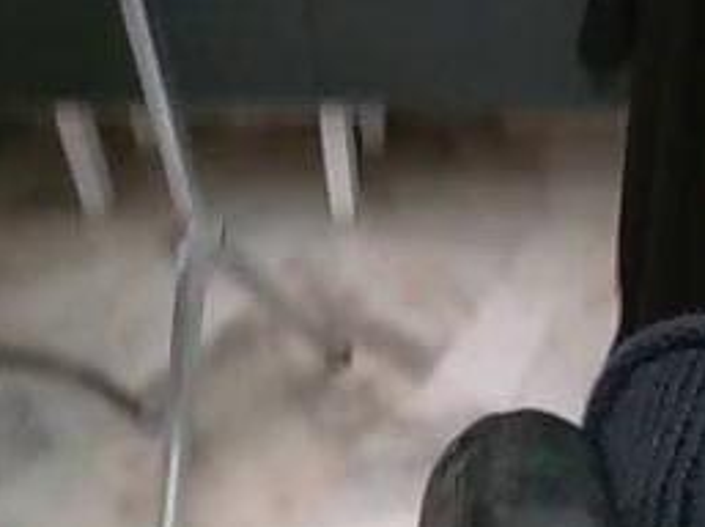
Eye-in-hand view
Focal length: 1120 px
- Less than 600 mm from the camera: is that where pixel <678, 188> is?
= no
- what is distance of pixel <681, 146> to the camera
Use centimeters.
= 84.5
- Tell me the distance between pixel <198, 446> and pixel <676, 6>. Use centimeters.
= 74.0
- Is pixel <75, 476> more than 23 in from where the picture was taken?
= yes
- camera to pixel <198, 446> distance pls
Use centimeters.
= 127.8
